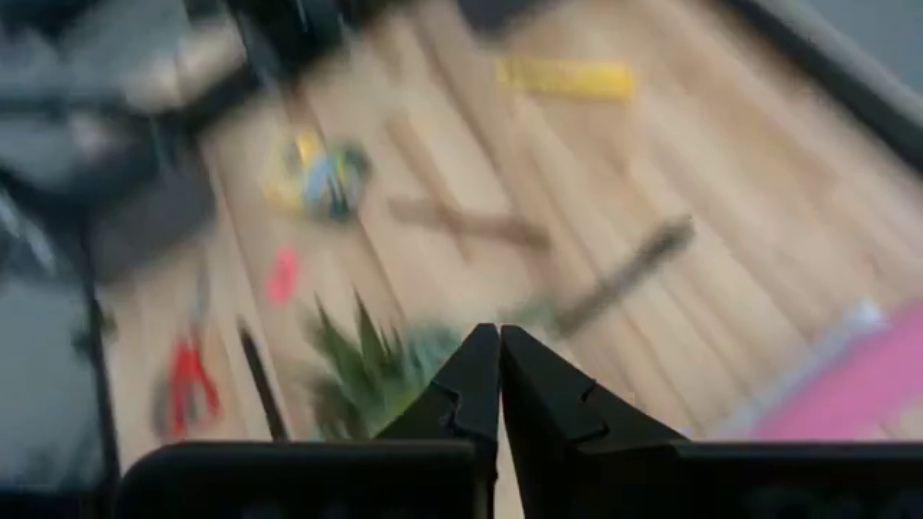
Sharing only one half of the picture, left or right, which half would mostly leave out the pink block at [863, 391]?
Left.
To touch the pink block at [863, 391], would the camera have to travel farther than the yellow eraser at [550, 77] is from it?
No.
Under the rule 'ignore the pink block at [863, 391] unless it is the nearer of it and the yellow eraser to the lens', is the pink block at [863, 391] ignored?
No.
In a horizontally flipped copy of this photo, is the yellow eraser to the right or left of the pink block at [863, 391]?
Right.
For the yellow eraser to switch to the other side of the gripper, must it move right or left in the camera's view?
Left.
